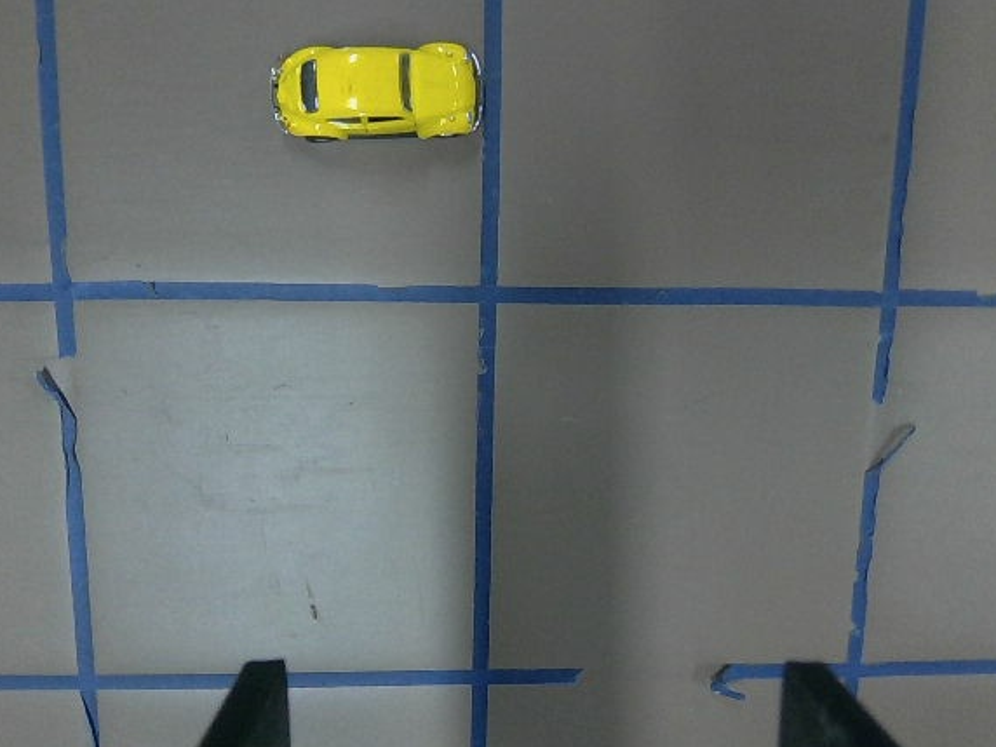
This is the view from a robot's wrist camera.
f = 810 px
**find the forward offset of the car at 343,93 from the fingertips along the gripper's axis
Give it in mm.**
279 mm

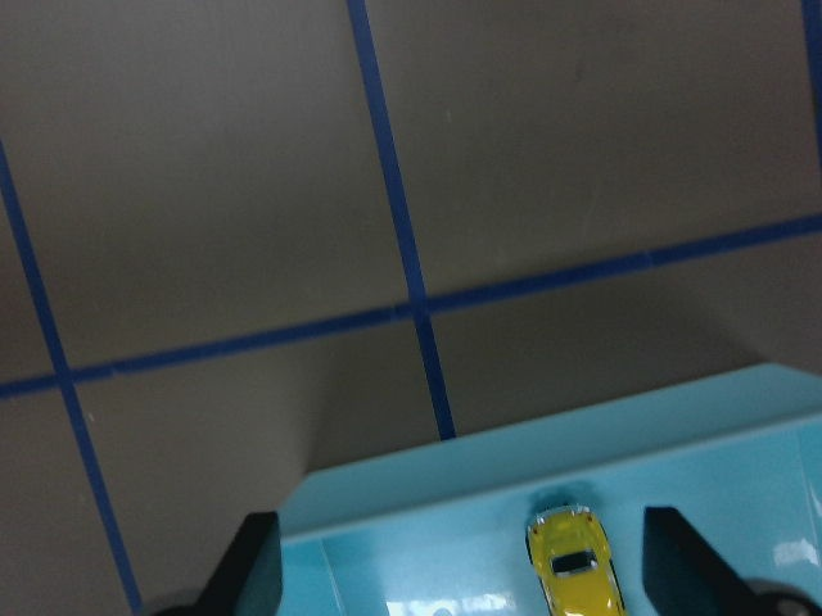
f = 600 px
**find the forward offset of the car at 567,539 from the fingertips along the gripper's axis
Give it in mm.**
174 mm

